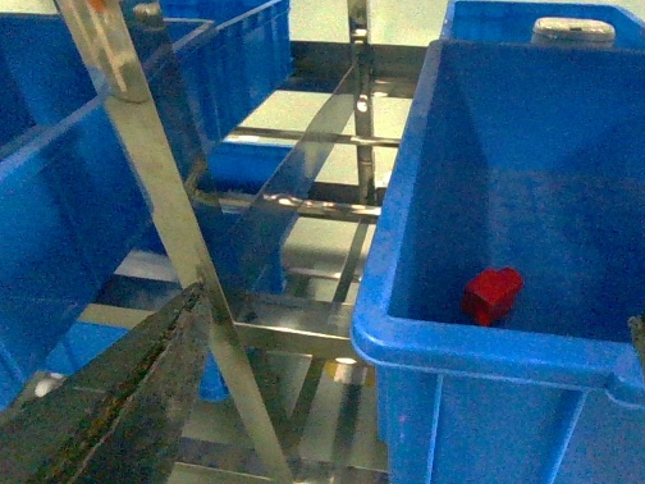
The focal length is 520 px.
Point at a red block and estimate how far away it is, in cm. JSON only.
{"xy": [492, 295], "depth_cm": 45.0}
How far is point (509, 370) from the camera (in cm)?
22.4
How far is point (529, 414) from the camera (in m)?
0.25
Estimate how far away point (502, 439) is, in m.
0.27
